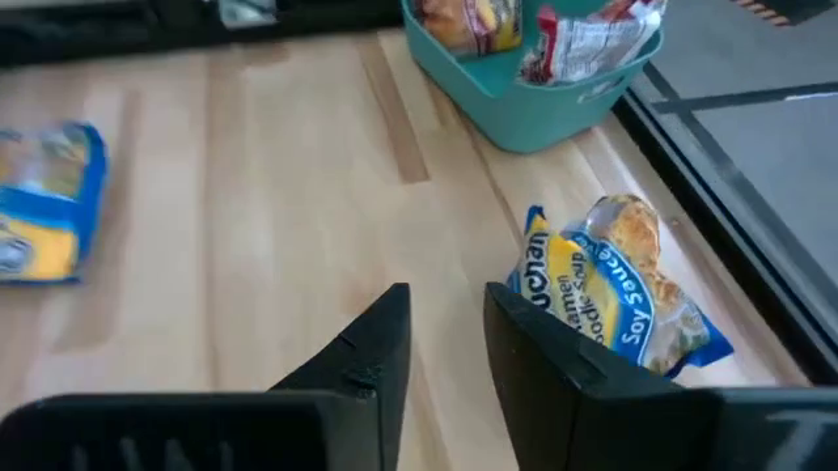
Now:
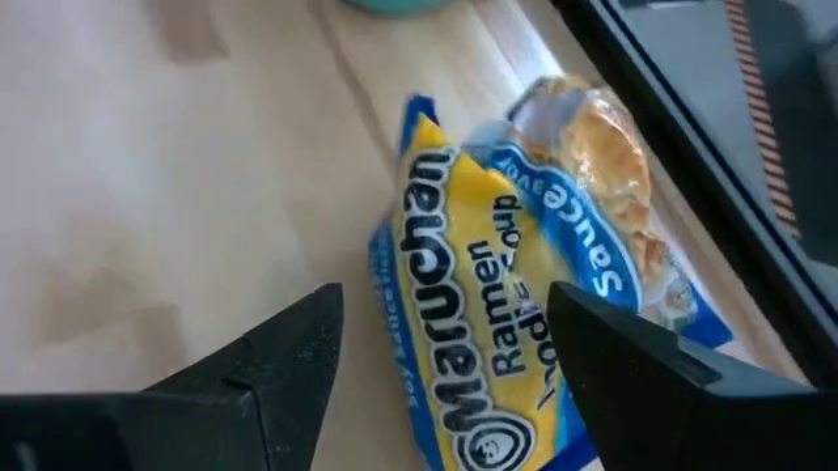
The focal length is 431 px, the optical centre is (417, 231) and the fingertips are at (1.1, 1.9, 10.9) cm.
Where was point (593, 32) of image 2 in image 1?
[662, 162]
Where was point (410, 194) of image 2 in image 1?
[529, 251]
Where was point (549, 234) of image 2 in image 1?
[600, 273]
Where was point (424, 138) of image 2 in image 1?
[537, 225]
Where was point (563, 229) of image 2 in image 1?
[608, 271]
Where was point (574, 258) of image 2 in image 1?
[614, 285]
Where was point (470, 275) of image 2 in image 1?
[557, 289]
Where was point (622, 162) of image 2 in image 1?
[643, 238]
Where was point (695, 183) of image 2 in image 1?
[727, 249]
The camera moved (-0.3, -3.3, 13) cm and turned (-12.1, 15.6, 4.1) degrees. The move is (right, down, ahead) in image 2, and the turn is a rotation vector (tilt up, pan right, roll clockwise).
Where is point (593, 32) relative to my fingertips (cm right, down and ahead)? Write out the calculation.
Match in image 1: (662, 162)
Lens distortion: small
Without the rotation = (662, 162) rotated by (12.1, -15.6, -4.1) degrees = (526, 64)
Shift in x = 526 − 593 = -67 px
Pixels from centre = 526 − 417 = 109 px
Depth = (focal length × move right − pixels from centre × move ahead) / shift = (431 × (-0.3) − 109 × 13) / (-67) = (-129.3 − 1417) / (-67) = -1546.3 / (-67) = 23.1 cm
Right of the camera ≈ 9.6 cm
Down from the camera ≈ -10.9 cm
Offset = (right, down, depth) − fingertips = (9.6, -10.9, 23.1) − (1.1, 1.9, 10.9) = (8.5, -12.8, 12.2) cm
If I closed now, would that point be between the fingertips? no
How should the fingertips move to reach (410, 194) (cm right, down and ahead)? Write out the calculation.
Match in image 1: (529, 251)
Lens distortion: small
Without the rotation = (529, 251) rotated by (12.1, -15.6, -4.1) degrees = (407, 156)
Shift in y = 156 − 194 = -38 px
Pixels from centre = 156 − 231 = -75 px
Depth = (focal length × move down − pixels from centre × move ahead) / shift = (431 × (-3.3) − (-75) × 13) / (-38) = (-1422.3 − (-975)) / (-38) = -447.3 / (-38) = 11.8 cm
Right of the camera = (x − centre x) × depth / focal length = (410 − 417) × 11.8 / 431 = -0.2 cm
Down from the camera = (y − centre y) × depth / focal length = (194 − 231) × 11.8 / 431 = -1.0 cm
Offset = (right, down, depth) − fingertips = (-0.2, -1.0, 11.8) − (1.1, 1.9, 10.9) = (-1.3, -2.9, 0.9) cm
If I closed now, would that point be between the fingertips? no
